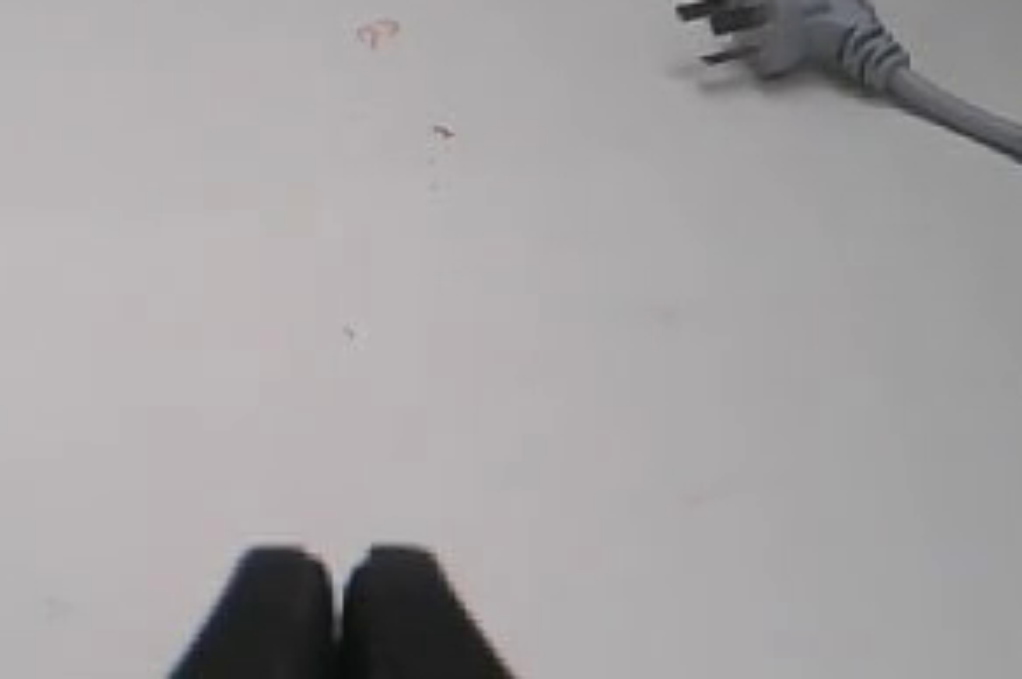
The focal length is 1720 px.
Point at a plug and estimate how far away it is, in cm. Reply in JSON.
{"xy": [785, 19], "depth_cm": 50.5}
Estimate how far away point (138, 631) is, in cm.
35.4
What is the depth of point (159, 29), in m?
0.575
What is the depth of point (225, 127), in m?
0.518
